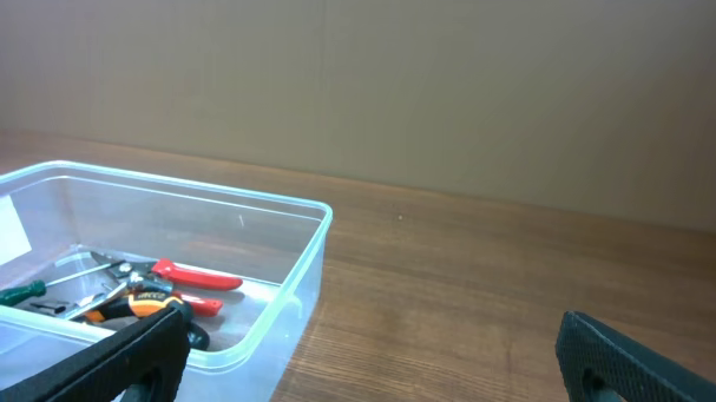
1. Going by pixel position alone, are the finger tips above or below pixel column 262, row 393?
Above
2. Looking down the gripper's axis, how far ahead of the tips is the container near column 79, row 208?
0.283 meters
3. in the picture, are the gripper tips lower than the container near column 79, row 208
Yes
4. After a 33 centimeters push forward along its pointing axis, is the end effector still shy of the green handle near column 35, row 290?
No
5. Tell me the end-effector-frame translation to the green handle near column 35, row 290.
Left by 0.299 meters; down by 0.149 meters; forward by 0.192 meters
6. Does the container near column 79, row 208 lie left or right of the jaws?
Left
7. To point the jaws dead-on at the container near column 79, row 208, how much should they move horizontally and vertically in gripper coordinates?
Left by 0.315 meters; down by 0.115 meters
